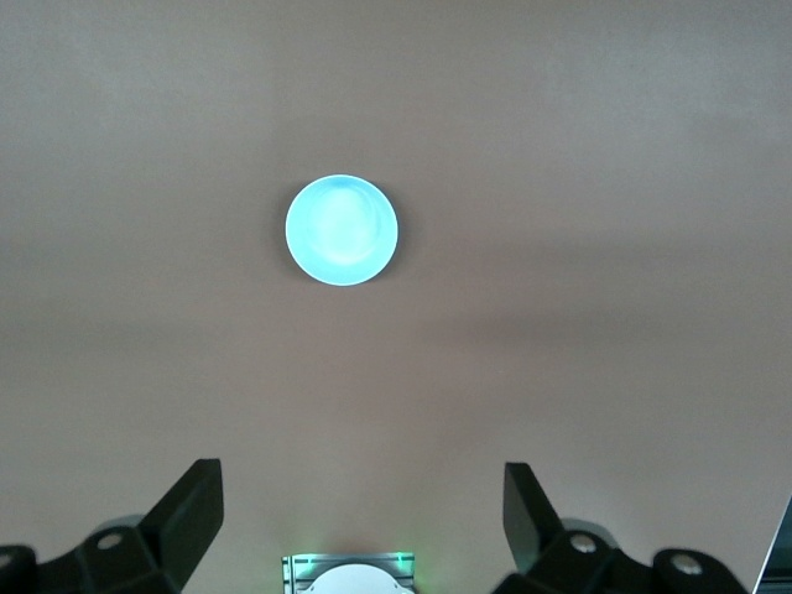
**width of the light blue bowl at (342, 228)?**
12.0 centimetres.

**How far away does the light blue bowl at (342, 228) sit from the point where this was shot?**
55.5 centimetres.

